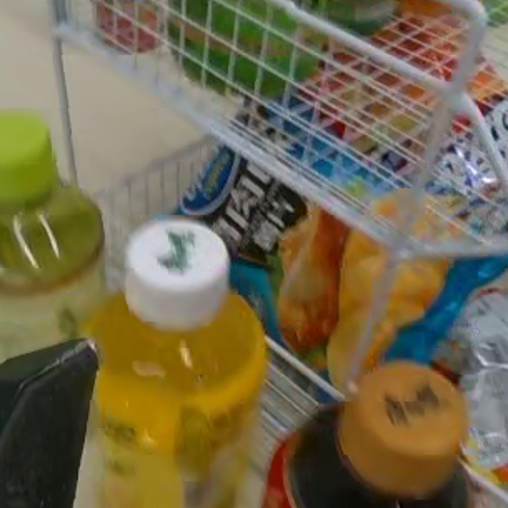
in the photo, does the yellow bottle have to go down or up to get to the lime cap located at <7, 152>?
Up
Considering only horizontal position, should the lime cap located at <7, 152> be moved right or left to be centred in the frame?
Right
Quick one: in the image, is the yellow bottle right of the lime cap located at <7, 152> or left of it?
Right
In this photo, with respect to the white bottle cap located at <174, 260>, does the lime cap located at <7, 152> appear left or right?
Left
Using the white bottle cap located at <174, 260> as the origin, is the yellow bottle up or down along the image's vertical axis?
Down
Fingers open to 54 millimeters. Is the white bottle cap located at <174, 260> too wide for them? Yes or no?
No
